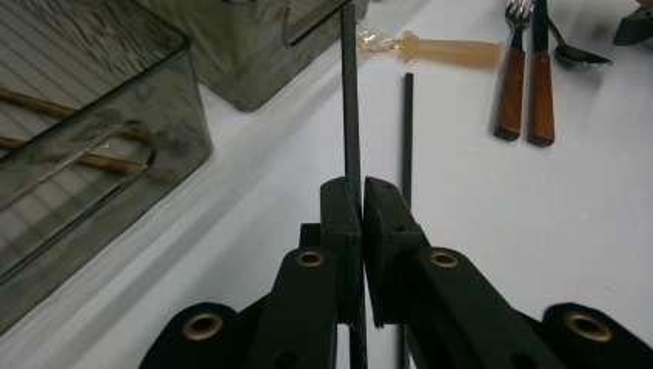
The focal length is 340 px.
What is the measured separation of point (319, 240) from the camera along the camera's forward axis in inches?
3.28

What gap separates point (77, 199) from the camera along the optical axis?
0.566 ft

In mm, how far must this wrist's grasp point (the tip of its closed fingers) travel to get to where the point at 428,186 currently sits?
109

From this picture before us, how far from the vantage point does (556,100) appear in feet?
0.86

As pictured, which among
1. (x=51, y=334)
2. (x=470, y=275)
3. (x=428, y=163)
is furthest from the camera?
(x=428, y=163)

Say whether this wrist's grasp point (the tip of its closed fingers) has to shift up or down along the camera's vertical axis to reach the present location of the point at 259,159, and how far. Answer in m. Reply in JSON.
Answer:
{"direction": "up", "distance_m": 0.023}

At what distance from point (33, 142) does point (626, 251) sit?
0.30 m

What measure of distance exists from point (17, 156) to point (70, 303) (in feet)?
0.28

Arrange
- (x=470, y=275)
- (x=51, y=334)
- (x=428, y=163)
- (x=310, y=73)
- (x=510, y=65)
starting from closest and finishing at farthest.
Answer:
(x=470, y=275) → (x=51, y=334) → (x=428, y=163) → (x=310, y=73) → (x=510, y=65)

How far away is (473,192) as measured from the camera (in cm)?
21.1

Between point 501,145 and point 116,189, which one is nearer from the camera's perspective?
point 116,189

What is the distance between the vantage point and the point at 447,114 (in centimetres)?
24.0

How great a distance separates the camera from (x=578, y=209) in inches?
8.50

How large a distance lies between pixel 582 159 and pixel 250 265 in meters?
0.24

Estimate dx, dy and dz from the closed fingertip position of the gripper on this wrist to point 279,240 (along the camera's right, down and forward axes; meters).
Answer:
(-0.035, 0.022, 0.065)

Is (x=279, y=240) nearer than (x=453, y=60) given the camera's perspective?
Yes

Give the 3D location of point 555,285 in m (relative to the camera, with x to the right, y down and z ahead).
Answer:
(0.130, 0.057, 0.189)

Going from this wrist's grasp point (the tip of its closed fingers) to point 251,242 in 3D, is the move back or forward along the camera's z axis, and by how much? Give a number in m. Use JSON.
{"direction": "forward", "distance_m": 0.063}

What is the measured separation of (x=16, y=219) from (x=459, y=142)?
0.845 ft

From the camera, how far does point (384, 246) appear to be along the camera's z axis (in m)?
0.08

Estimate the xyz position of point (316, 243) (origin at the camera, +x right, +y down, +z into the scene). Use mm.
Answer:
(-3, 15, 83)

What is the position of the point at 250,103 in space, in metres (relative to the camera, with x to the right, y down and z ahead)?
(-0.048, -0.051, 0.209)

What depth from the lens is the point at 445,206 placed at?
8.00 inches

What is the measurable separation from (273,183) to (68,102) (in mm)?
134

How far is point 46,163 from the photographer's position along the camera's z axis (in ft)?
0.36

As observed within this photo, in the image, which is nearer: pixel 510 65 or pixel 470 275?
pixel 470 275

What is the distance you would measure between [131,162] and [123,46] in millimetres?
62
